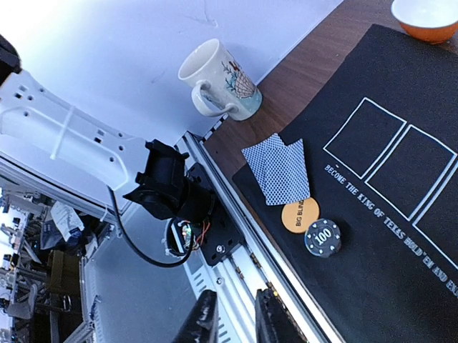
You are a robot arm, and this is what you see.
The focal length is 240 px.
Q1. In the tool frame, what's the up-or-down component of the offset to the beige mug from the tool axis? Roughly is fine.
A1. up 7 centimetres

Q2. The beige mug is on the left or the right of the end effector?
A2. left

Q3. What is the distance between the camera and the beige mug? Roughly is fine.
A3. 36 centimetres

